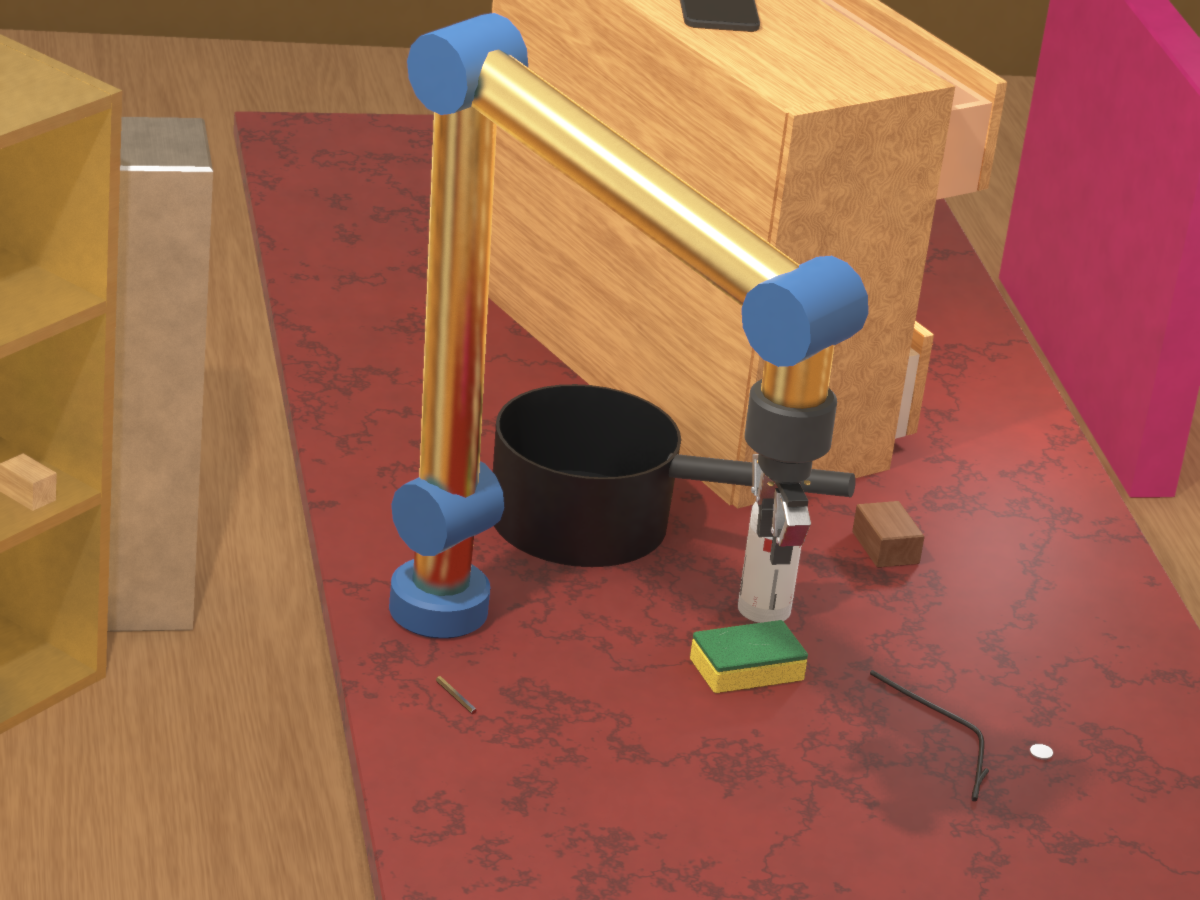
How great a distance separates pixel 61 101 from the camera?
3459 millimetres

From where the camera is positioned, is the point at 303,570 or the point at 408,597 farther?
the point at 303,570

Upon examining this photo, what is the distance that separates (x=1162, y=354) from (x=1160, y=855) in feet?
6.14

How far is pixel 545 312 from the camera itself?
3.23 m

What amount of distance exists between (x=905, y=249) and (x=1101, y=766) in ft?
1.77

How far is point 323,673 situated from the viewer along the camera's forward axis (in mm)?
3944

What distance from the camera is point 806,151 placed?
111.58 inches

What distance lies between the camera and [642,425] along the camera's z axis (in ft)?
9.80

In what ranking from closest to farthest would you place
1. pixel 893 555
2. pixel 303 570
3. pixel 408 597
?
pixel 408 597 < pixel 893 555 < pixel 303 570

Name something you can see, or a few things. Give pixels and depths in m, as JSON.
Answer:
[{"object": "pot", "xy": [601, 448], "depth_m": 3.018}, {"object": "sponge", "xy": [748, 656], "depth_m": 2.746}]

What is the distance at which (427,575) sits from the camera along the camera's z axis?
276.0 cm

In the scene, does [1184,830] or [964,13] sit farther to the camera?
[964,13]

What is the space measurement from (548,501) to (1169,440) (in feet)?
5.95

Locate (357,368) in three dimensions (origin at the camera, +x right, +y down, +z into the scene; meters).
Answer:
(-0.240, -0.081, 3.167)

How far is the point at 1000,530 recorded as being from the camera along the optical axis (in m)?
3.02

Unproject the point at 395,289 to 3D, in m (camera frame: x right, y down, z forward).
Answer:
(-0.212, -0.166, 3.318)

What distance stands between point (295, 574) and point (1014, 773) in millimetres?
1625

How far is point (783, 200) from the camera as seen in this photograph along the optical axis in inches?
112.12
